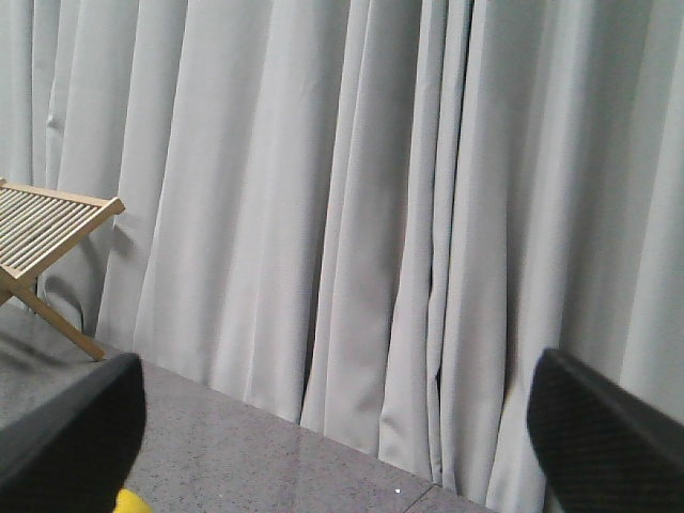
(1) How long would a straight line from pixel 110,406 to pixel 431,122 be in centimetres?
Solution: 56.0 cm
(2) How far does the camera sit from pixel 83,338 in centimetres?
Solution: 85.2 cm
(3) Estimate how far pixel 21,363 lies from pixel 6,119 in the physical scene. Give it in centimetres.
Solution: 56.7 cm
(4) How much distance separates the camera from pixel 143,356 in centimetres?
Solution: 91.2 cm
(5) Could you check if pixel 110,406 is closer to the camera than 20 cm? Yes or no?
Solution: yes
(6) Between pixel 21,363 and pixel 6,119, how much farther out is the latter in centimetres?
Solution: 27.9 cm
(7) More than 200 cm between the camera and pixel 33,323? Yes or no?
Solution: no
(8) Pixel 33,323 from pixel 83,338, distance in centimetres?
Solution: 28.2 cm
